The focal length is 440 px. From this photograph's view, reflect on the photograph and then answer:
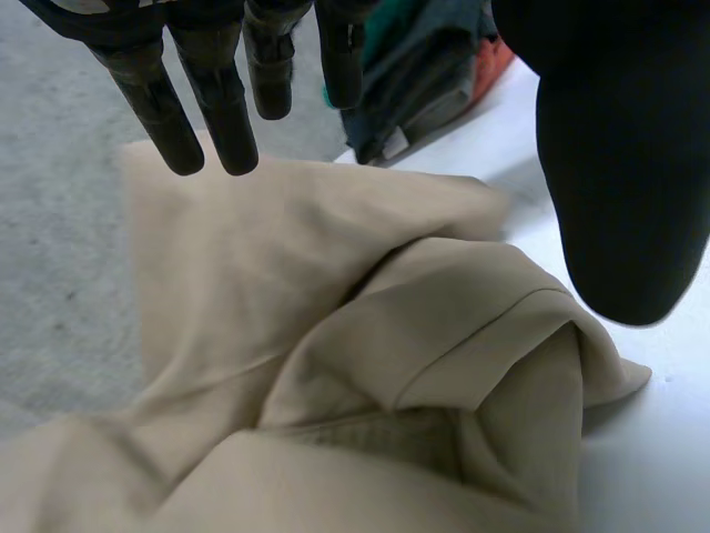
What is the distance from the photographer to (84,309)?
552 mm

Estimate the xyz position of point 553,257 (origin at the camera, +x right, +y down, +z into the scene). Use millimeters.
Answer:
(112, -7, 247)

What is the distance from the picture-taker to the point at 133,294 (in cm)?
59.5

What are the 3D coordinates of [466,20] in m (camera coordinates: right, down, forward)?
(0.114, -0.258, 0.446)

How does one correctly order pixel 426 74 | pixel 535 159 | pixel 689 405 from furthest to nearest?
pixel 426 74 > pixel 535 159 > pixel 689 405

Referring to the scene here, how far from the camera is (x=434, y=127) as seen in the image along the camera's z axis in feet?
1.778

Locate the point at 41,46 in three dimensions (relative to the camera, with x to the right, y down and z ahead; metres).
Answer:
(-0.423, -0.301, 0.581)

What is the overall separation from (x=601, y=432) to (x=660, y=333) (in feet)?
0.162

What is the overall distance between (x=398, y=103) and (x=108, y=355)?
0.479 metres

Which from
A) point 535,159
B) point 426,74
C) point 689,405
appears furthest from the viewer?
point 426,74

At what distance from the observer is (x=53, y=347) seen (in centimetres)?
52.2

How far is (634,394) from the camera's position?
6.65 inches

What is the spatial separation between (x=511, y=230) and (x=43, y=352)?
542 millimetres

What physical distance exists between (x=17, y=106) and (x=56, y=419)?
0.395 meters

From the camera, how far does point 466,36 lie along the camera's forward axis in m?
0.457

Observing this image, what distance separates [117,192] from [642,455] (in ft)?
2.157

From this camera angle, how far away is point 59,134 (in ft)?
1.888

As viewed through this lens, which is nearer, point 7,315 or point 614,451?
point 614,451

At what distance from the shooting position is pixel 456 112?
0.518 metres

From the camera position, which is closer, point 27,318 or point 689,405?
point 689,405

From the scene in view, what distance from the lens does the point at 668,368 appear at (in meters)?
0.166

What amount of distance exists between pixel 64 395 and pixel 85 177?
11.28 inches
